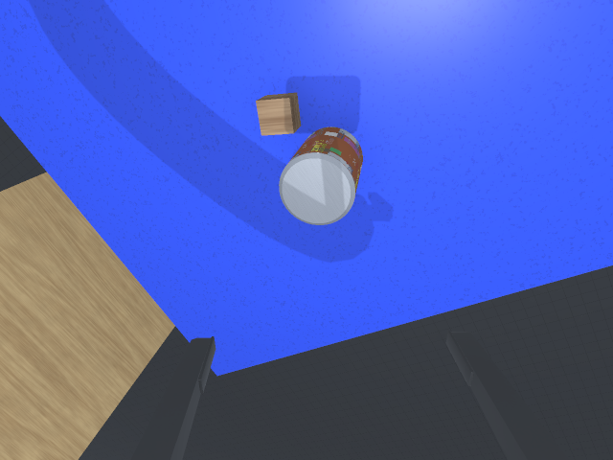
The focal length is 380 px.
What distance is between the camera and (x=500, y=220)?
44.7 cm

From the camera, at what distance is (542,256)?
0.457 metres

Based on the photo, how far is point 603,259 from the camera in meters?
0.443

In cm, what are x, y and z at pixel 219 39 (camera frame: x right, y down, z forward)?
(-9.5, -20.9, 41.4)

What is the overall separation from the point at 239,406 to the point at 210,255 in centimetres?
197.4

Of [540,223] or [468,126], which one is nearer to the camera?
[468,126]

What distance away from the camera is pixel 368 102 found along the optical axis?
0.414 meters

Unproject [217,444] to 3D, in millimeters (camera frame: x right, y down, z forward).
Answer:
(-580, 1400, 2470)

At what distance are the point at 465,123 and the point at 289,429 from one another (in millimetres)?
2270

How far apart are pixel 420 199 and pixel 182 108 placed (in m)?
0.310

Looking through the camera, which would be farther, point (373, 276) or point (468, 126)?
point (373, 276)

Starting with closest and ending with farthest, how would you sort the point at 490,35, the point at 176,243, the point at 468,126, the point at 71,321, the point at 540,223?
the point at 490,35, the point at 468,126, the point at 540,223, the point at 176,243, the point at 71,321

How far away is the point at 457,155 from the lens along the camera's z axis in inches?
16.60

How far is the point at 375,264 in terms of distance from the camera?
0.509 metres

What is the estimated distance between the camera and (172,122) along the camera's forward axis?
1.545 feet

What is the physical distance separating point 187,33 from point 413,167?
0.967ft

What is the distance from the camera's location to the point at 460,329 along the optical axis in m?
1.660
